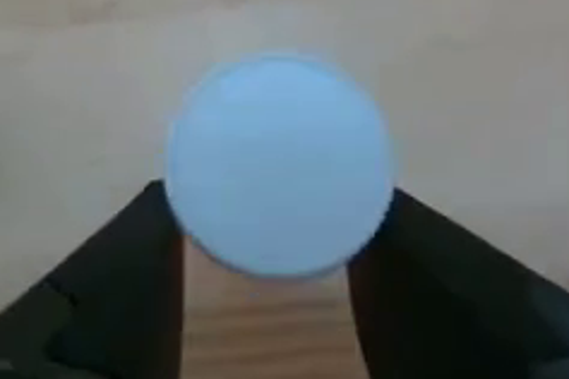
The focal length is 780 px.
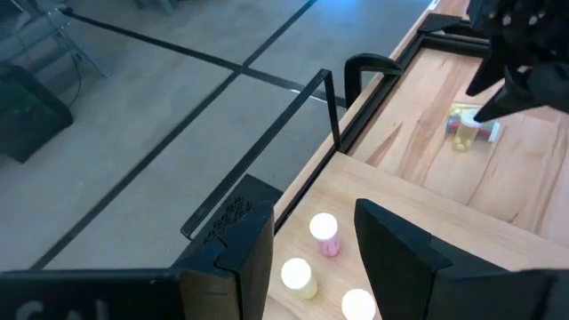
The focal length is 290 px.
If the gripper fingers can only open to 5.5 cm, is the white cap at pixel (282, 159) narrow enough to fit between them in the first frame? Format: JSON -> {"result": true}
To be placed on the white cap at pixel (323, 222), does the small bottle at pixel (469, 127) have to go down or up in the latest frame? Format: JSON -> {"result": "down"}
